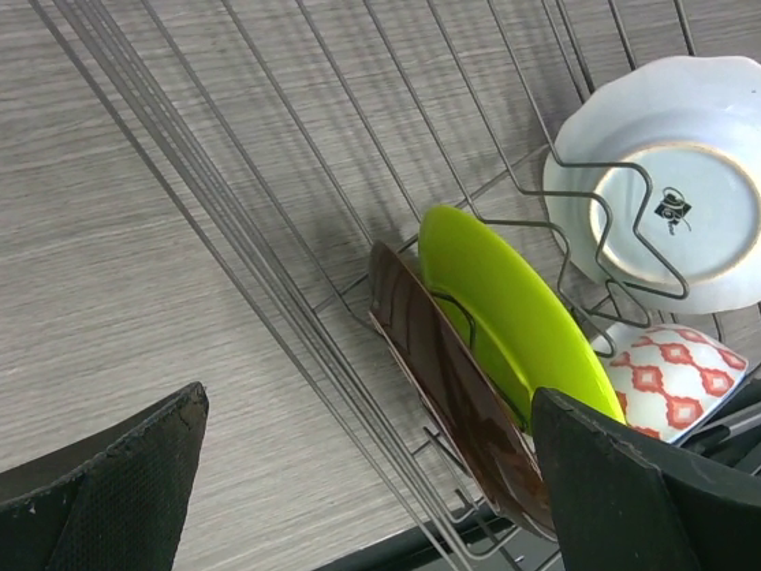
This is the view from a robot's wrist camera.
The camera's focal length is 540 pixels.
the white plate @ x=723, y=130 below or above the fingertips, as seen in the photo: Above.
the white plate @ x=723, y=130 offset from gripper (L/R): 159 mm right.
